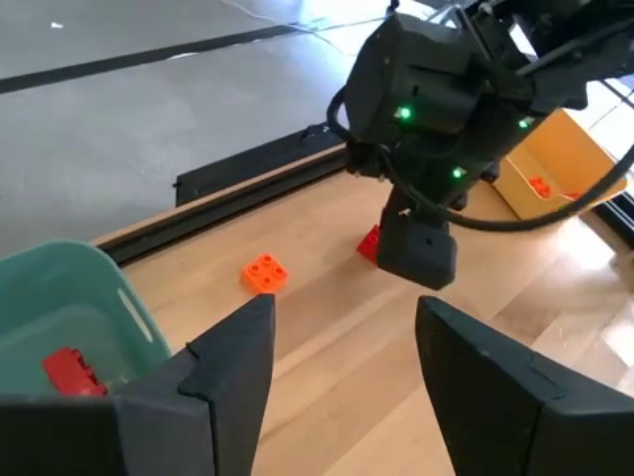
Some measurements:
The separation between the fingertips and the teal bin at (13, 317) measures 32.1 cm.
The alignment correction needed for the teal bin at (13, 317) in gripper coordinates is 23.6 cm left and 11.0 cm down.
